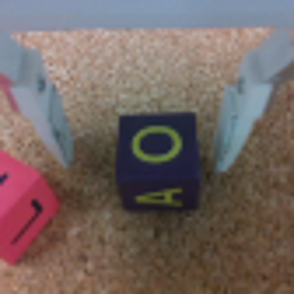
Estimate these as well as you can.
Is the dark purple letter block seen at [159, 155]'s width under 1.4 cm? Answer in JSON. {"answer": false}
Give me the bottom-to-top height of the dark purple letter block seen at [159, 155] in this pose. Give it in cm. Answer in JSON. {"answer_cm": 3.3}
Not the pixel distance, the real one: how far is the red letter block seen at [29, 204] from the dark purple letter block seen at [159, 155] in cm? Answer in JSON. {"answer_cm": 5.8}
